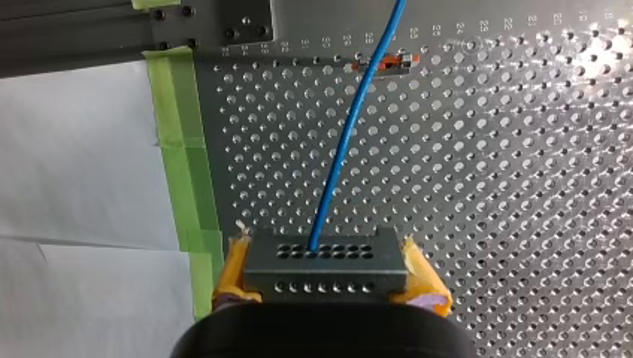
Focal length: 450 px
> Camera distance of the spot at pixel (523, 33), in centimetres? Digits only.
39.1
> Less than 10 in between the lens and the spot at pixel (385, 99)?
no
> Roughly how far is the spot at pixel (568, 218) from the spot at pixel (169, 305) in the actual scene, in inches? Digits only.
17.4
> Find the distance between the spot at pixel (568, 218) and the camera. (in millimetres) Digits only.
427
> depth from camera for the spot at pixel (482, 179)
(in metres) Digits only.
0.431
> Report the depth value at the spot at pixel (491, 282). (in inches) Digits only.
18.0
